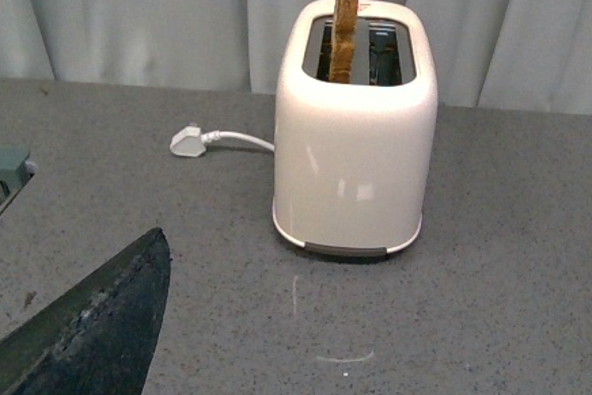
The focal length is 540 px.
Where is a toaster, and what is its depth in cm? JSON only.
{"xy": [356, 139], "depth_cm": 40.3}
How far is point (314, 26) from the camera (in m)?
0.500
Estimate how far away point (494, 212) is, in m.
0.547
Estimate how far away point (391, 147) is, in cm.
40.8
